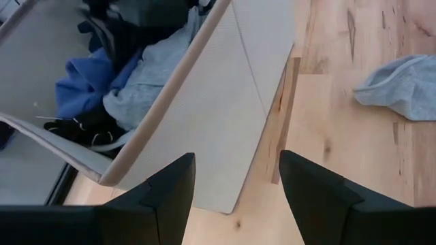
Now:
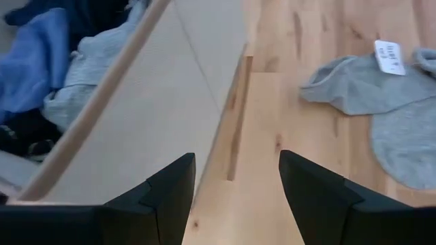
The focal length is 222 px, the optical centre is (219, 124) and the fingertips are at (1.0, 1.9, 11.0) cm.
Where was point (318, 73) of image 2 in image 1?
[376, 75]
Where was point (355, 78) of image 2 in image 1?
[422, 80]
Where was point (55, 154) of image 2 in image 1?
[127, 149]
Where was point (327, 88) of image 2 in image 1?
[386, 91]
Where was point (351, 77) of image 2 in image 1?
[418, 78]
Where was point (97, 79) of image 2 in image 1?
[156, 80]
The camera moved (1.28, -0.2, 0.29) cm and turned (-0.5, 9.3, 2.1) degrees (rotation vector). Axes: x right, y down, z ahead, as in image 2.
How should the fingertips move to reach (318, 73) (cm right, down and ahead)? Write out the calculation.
In image 1: (376, 75)
Lens distortion: small
Without the rotation = (376, 75) rotated by (0.5, -9.3, -2.1) degrees = (326, 73)
Disparity in x = 326 - 318 = 8 px, too small to triangulate
Depth by eye ≈ 29.3 cm
Right of the camera = (x - centre x) × depth / focal length = (318 - 219) × 29.3 / 222 = 13.1 cm
Down from the camera = (y - centre y) × depth / focal length = (73 - 124) × 29.3 / 222 = -6.7 cm
From the fingertips = (right, down, depth) - fingertips = (13.1, -6.7, 29.3) - (1.0, 1.9, 11.0) = (12.1, -8.6, 18.3) cm
Is that point where the fingertips would close? no
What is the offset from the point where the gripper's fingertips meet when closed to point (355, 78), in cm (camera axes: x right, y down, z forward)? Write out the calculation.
In image 1: (422, 80)
Lens distortion: small
Without the rotation = (422, 80) rotated by (0.5, -9.3, -2.1) degrees = (363, 77)
Disparity in x = 363 - 355 = 8 px, too small to triangulate
Depth by eye ≈ 28.4 cm
Right of the camera ≈ 17.6 cm
Down from the camera ≈ -6.0 cm
From the fingertips = (right, down, depth) - fingertips = (17.6, -6.0, 28.4) - (1.0, 1.9, 11.0) = (16.6, -7.9, 17.4) cm
Is that point where the fingertips would close? no
